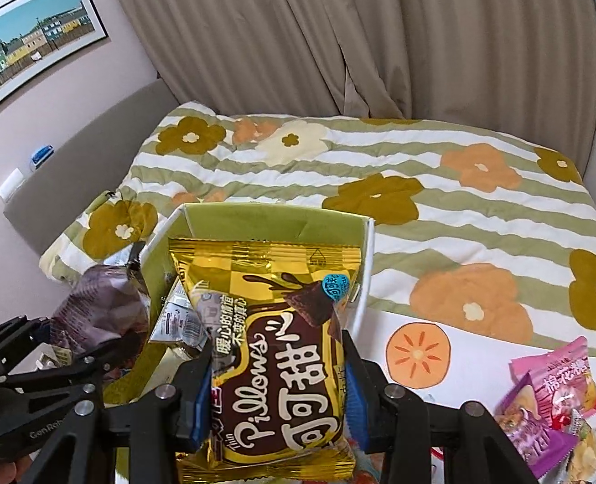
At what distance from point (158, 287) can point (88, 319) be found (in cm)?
19.1

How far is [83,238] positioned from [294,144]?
2.656 feet

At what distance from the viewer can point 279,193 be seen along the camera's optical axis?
2.779 feet

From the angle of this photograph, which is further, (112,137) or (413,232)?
(112,137)

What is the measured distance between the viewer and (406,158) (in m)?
0.82

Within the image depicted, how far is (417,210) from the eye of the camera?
67.1 centimetres

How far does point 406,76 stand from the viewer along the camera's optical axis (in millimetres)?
945

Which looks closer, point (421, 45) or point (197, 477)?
point (197, 477)

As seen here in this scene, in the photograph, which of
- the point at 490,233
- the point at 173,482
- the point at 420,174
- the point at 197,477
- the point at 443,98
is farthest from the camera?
the point at 443,98

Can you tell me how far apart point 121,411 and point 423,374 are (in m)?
0.30

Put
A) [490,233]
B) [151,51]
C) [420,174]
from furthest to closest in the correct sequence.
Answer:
1. [151,51]
2. [420,174]
3. [490,233]

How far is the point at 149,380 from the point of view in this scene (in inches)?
11.74

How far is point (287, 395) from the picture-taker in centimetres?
8.0

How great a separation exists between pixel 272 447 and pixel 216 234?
12.36 inches

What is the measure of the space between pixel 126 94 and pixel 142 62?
0.775ft

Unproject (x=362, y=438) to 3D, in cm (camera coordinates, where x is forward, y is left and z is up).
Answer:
(6.3, -1.9, -5.4)

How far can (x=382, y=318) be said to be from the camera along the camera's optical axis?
0.32 m

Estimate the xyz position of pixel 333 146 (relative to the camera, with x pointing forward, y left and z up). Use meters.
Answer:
(0.965, -0.131, 0.343)

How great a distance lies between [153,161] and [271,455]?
113.7 cm

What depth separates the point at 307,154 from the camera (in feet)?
3.13

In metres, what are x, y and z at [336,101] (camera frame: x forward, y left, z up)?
(1.163, -0.183, 0.644)

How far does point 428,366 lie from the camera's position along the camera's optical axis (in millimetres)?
267

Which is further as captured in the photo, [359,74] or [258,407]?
[359,74]
